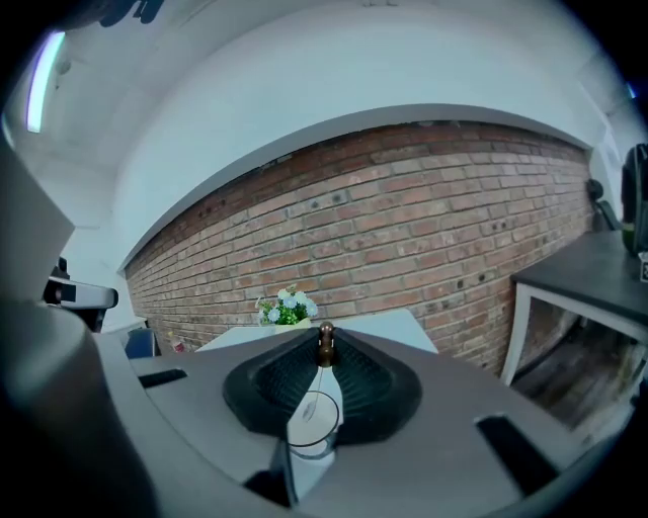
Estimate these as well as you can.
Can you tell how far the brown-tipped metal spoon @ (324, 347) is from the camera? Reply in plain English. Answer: The brown-tipped metal spoon @ (324, 347) has a depth from the camera of 9.7 centimeters.
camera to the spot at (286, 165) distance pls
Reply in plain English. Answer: The z-distance from the camera to the spot at (286, 165) is 56.5 centimeters.
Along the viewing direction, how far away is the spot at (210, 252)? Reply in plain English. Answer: Seen from the camera, the spot at (210, 252) lies at a depth of 68.2 centimeters.
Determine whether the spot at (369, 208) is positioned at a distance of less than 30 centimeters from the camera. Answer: no
